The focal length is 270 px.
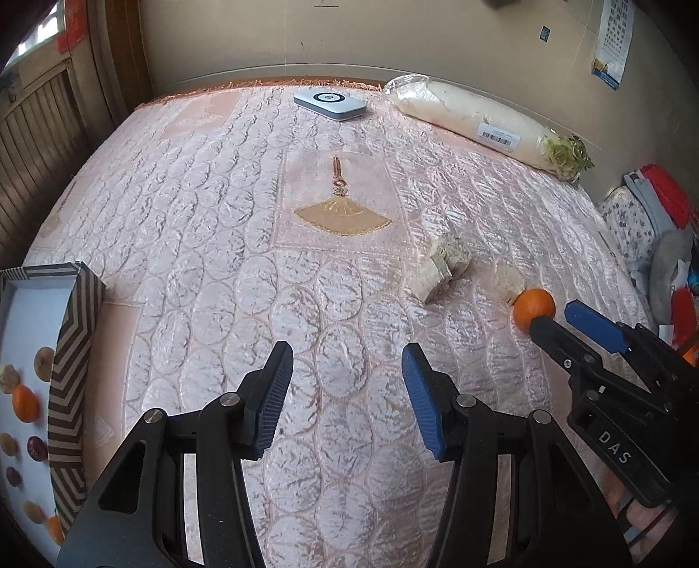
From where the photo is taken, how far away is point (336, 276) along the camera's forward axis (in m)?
0.179

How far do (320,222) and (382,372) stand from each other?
11.8cm

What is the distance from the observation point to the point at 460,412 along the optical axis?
0.070 metres

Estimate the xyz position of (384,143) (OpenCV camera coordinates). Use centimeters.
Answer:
(4.3, -15.9, 27.0)

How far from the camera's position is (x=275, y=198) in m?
0.212

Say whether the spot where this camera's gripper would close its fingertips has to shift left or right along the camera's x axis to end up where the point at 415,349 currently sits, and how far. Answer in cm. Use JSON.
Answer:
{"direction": "right", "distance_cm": 3.0}

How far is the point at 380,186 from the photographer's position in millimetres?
231

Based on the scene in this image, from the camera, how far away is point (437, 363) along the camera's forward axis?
15.4cm

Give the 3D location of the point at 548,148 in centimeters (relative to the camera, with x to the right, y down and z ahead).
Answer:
(27.2, -18.5, 25.0)

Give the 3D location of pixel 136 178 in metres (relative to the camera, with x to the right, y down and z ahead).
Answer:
(-0.235, -0.121, 0.217)

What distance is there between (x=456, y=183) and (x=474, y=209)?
40 millimetres

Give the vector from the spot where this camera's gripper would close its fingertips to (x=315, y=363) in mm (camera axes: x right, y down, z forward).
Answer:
(-17, 10, 18)

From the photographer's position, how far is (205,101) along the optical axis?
1.041 ft

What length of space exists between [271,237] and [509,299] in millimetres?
185

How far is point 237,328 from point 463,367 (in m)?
0.143

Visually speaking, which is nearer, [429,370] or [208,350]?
[429,370]

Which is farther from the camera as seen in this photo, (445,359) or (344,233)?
(344,233)

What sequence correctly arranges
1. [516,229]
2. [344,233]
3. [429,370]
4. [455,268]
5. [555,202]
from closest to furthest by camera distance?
[429,370] → [455,268] → [344,233] → [516,229] → [555,202]

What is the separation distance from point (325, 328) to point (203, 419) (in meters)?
0.101

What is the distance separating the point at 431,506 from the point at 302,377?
110 millimetres

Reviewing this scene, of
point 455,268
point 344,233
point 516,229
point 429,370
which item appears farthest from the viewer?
point 516,229

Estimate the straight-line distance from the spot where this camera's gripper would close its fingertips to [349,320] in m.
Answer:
0.036

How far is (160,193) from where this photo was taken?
0.678ft

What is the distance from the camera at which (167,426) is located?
62 mm

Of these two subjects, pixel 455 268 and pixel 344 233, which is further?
pixel 344 233

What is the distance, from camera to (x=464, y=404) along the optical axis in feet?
0.241

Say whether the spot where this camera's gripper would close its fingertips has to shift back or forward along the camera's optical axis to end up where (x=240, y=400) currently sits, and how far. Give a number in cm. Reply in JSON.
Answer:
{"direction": "back", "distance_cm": 5.5}
